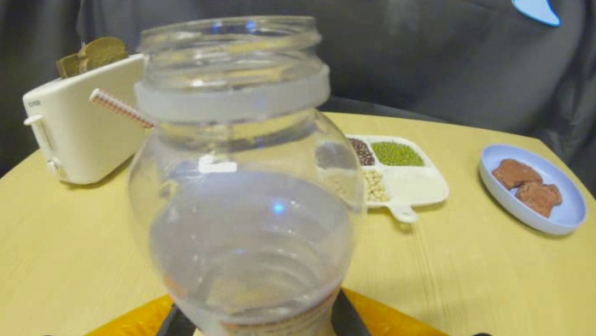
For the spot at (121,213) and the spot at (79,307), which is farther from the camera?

The spot at (121,213)

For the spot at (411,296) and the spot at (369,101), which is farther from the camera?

The spot at (369,101)

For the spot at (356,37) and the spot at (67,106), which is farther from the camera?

The spot at (356,37)

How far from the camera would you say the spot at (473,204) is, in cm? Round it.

Approx. 29cm

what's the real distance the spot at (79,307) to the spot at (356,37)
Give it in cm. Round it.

Approx. 70cm

